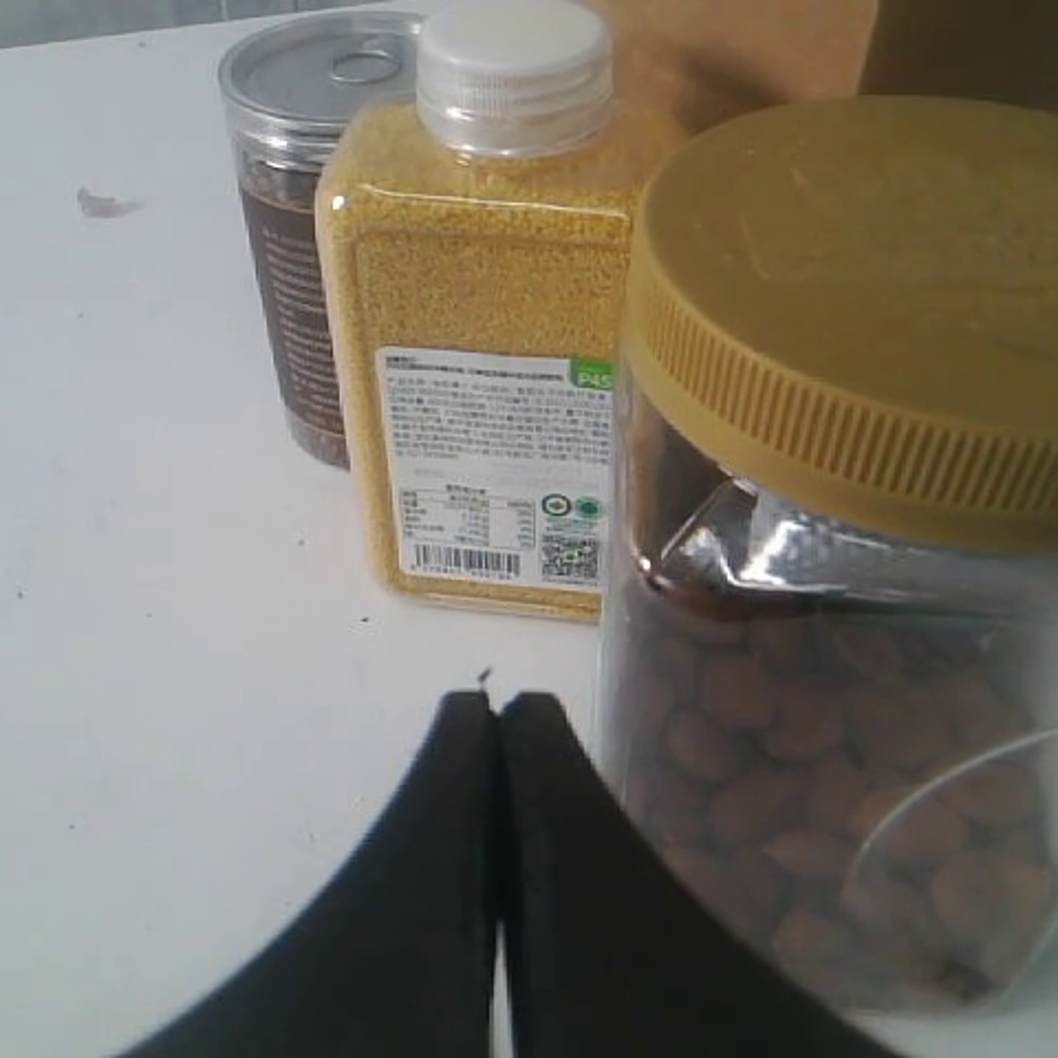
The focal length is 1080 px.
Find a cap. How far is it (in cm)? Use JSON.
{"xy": [516, 71], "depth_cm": 20.6}
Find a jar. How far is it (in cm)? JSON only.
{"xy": [898, 671], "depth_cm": 15.4}
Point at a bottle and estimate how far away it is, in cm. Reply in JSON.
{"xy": [477, 203], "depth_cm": 21.8}
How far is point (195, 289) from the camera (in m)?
0.443
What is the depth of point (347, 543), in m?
0.331
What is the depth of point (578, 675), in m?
0.291
